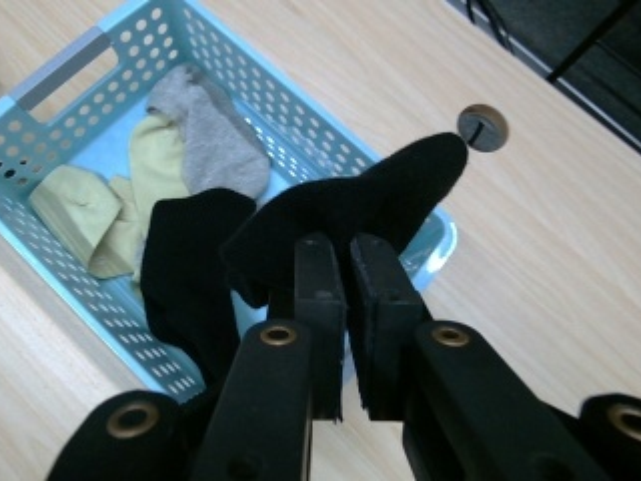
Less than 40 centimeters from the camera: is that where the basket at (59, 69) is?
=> yes
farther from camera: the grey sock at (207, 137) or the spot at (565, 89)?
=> the spot at (565, 89)
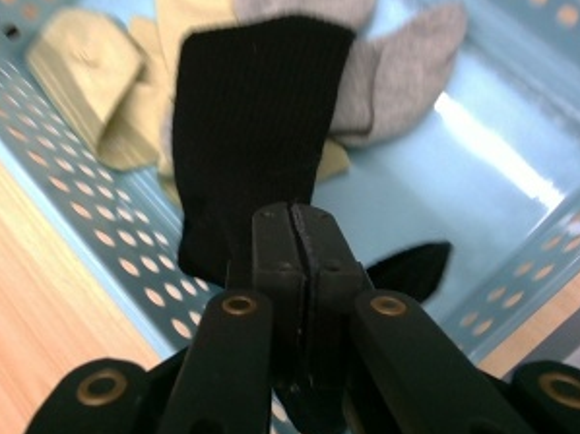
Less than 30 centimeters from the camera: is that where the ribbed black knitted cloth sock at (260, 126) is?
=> yes
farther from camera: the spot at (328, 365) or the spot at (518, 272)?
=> the spot at (518, 272)
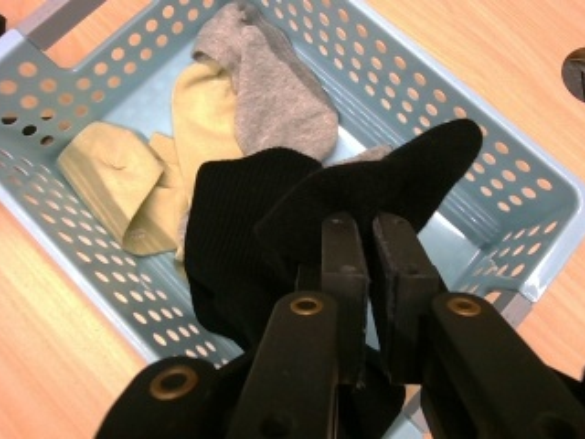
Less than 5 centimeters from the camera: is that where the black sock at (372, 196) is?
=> no
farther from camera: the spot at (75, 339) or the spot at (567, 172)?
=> the spot at (75, 339)
